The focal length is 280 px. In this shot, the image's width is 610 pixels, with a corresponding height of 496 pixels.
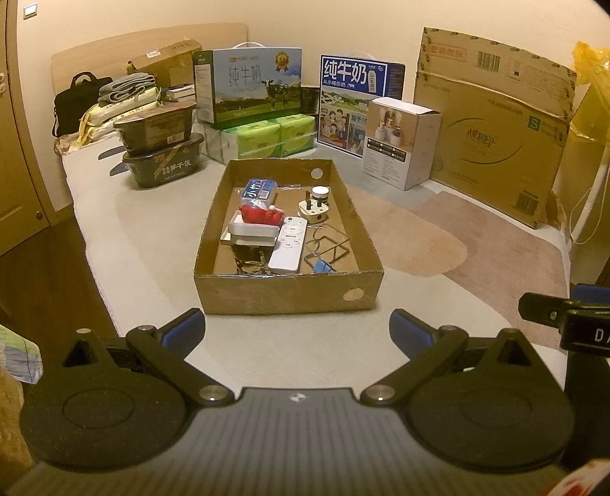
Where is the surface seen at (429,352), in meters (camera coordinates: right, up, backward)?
(0.040, -0.034, -0.075)

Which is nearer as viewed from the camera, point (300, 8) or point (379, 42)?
point (379, 42)

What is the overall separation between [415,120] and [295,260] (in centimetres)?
38.9

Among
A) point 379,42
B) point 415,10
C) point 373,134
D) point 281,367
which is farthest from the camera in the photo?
point 379,42

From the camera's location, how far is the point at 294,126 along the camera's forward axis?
70.8 cm

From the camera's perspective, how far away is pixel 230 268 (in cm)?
39.2

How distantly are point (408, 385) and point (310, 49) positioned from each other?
175.2 cm

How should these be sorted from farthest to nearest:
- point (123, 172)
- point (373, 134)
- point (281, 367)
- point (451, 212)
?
point (123, 172) → point (373, 134) → point (451, 212) → point (281, 367)

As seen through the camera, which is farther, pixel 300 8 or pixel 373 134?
pixel 300 8

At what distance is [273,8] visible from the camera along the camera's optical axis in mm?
1373

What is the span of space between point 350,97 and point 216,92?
34.9 cm

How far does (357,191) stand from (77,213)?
0.65 m

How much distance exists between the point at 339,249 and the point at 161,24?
174.7 centimetres

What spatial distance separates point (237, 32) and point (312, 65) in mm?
669

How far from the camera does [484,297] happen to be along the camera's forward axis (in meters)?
0.35

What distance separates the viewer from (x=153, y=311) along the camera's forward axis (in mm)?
327

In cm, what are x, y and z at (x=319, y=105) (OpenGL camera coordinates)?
(6.4, 40.2, -77.6)

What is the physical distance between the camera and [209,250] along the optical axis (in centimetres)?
37.5

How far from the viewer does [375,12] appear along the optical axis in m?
1.01

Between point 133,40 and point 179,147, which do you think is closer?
point 179,147

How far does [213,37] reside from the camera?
1.45m

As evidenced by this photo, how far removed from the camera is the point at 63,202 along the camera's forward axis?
1294 millimetres

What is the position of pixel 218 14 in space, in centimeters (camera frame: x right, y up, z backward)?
(-53.0, 151.7, -140.0)
